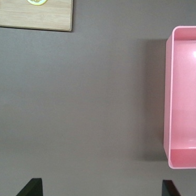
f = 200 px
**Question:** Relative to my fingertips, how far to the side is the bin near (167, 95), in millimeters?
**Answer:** Right: 136 millimeters.

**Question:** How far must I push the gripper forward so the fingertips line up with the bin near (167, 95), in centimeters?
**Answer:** 33.8 centimeters.

